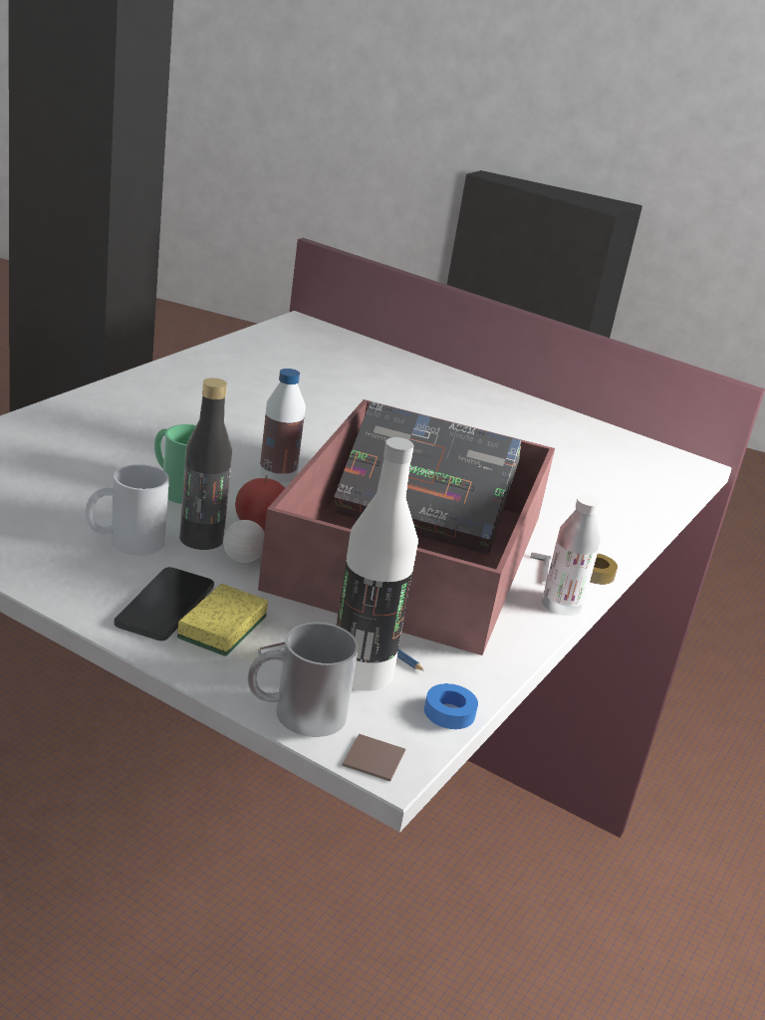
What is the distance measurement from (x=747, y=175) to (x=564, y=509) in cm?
265.7

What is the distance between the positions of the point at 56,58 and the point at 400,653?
166.9 centimetres

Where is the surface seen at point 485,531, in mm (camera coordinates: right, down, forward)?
(142, 30, 1665)

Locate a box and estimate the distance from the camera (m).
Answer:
(440,475), 1.706 m

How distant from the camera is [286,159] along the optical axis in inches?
179.31

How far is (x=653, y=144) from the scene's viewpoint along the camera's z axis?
4134mm

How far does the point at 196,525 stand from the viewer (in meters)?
1.599

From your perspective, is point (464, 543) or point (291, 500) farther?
point (464, 543)

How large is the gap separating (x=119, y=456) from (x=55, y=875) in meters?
0.872

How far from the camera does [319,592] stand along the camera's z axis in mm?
1523

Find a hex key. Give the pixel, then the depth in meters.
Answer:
[546,565], 1.699 meters

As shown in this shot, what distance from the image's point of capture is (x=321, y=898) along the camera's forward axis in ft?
7.395

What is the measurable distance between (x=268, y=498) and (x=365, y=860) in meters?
1.010

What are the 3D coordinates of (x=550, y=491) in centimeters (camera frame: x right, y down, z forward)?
(26.8, -2.9, 192.6)

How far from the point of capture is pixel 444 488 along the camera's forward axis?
5.569 feet

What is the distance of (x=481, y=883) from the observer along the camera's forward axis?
2349mm

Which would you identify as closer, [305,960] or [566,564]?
[566,564]

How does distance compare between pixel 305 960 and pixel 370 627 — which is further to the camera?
pixel 305 960

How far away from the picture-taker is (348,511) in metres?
1.733
